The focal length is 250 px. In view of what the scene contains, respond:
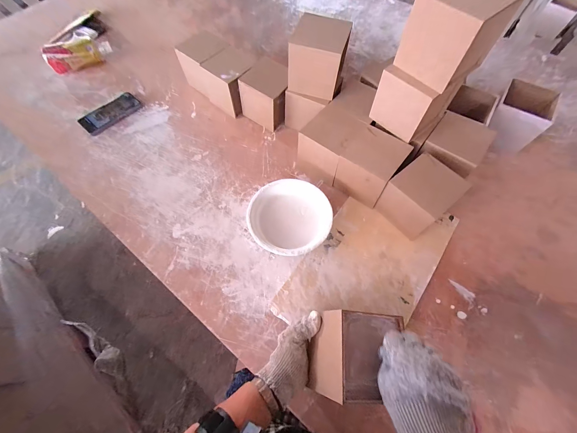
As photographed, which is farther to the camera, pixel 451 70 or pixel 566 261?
pixel 566 261

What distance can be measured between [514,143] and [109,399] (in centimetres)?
162.9

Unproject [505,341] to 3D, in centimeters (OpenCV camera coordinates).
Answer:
(39.8, 23.0, 46.2)

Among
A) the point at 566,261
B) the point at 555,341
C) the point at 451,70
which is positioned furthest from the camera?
the point at 566,261

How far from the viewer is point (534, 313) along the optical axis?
481mm

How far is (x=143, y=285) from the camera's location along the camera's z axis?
121.3cm

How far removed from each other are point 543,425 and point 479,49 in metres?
0.621

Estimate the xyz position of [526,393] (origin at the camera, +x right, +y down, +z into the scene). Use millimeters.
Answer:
(403, 299, 427)

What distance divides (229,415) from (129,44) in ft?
3.532

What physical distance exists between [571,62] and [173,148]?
1759 millimetres

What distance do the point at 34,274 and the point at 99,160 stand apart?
110.1 cm

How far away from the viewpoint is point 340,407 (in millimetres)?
419

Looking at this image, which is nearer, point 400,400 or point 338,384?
point 400,400

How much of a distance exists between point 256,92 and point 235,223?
33.3 centimetres

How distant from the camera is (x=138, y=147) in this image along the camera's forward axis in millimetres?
663

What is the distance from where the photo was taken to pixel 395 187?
1.562 feet

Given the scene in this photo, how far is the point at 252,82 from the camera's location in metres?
0.623

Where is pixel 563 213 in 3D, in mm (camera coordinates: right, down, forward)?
(632, -7, 581)

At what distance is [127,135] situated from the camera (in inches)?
26.95

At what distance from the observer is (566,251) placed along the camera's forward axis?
1.738 feet

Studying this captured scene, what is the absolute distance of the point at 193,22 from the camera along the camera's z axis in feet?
3.106

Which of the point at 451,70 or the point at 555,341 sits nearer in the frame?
the point at 451,70

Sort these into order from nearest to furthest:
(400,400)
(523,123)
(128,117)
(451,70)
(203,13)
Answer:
(400,400), (451,70), (523,123), (128,117), (203,13)
